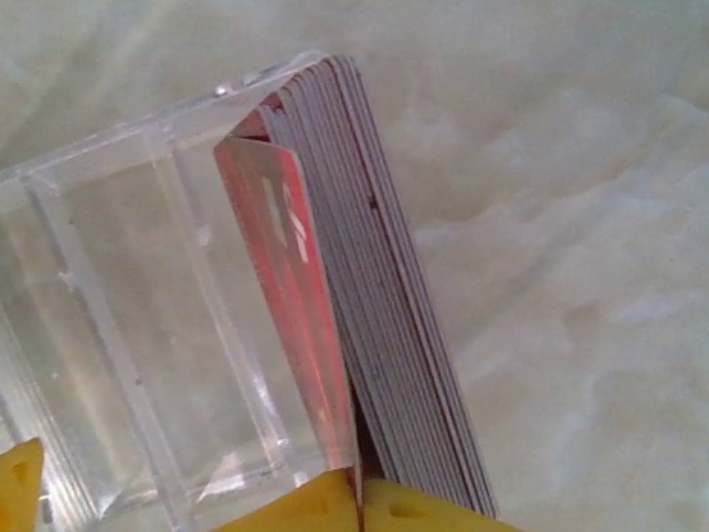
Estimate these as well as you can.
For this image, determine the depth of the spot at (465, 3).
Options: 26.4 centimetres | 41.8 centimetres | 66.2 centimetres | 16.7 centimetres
16.7 centimetres
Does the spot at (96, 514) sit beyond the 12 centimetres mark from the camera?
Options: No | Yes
Yes
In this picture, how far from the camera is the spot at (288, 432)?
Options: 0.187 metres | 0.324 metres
0.187 metres
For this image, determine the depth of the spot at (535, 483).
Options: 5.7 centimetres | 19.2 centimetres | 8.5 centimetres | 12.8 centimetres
19.2 centimetres
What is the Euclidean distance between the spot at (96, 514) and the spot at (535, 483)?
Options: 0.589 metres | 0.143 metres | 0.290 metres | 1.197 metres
0.143 metres
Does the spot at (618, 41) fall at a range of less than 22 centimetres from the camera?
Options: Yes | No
Yes
